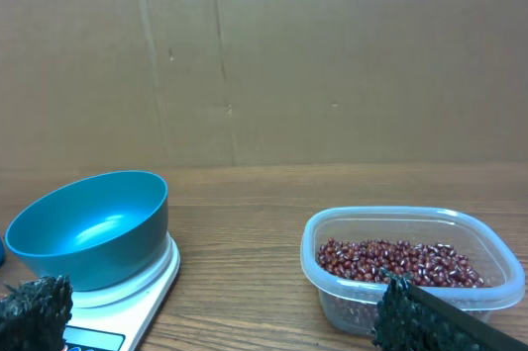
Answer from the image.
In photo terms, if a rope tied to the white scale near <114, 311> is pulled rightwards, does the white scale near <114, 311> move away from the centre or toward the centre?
Toward the centre
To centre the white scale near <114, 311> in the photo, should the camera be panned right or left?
Left
